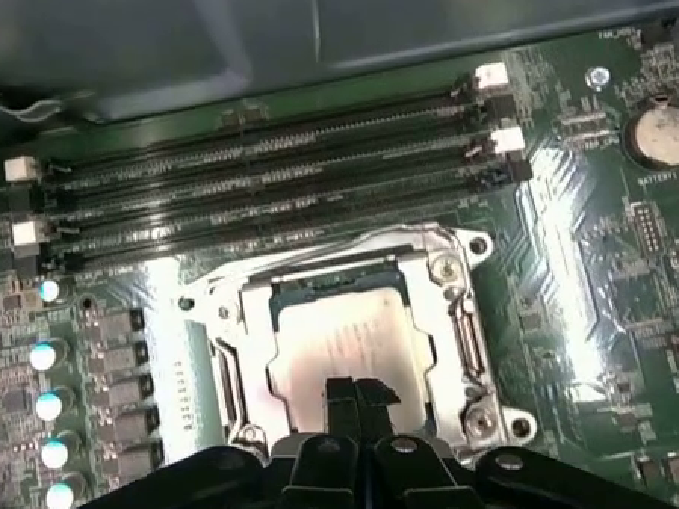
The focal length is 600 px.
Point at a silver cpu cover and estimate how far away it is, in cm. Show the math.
Position in the image: (378, 305)
Opposite edges: (218, 389), (481, 330)
Apparent size = sqrt((481 - 218)^2 + (389 - 330)^2) = 270 px
Actual size ≈ 8.2 cm
Distance from the camera = focal length * actual size / apparent size = 600 * 8.2 / 270 = 18.2 cm
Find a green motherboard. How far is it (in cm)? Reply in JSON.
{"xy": [637, 302], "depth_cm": 18.7}
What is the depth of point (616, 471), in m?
0.18
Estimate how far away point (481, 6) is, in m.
0.17
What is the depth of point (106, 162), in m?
0.20
